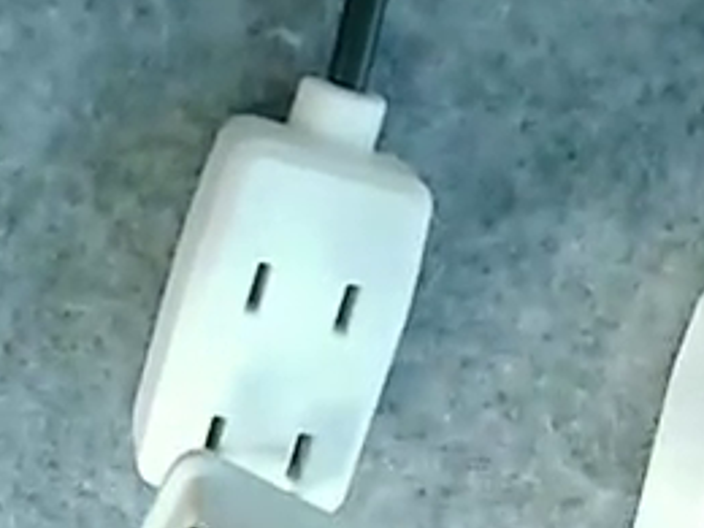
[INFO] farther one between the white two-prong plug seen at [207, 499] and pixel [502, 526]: pixel [502, 526]
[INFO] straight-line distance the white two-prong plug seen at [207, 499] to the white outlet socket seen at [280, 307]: 2.9 cm
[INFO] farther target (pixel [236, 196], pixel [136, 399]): pixel [136, 399]
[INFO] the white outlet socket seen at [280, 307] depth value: 15.5 cm
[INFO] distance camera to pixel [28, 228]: 16.2 cm
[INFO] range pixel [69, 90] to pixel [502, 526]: 10.1 cm
